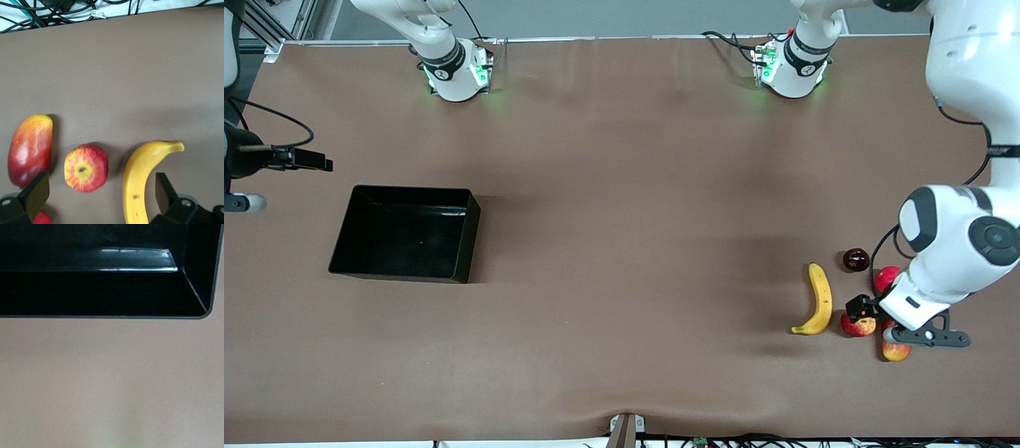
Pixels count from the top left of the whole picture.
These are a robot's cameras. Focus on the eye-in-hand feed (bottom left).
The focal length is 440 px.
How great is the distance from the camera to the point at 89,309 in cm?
46.4

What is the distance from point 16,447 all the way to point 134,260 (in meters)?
0.35

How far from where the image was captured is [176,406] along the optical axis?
0.65 m

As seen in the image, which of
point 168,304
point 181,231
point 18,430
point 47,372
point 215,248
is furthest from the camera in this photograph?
point 18,430

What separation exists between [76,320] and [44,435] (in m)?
0.20

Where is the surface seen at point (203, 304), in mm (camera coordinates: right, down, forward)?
(94, -33, 466)

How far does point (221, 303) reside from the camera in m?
0.56

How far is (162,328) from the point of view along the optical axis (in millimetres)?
579

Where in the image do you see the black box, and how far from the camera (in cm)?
(49, 304), 46.8 cm

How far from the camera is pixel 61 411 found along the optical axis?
0.64m

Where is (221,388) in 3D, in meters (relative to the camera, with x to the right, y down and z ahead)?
(0.150, 0.072, 0.631)

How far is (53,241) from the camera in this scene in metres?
0.51

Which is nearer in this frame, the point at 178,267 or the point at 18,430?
the point at 178,267

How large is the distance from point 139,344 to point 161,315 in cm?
13.7

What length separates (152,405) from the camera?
643mm

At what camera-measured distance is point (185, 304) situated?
0.47 meters

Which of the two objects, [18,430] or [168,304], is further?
[18,430]

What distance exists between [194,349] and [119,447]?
201mm
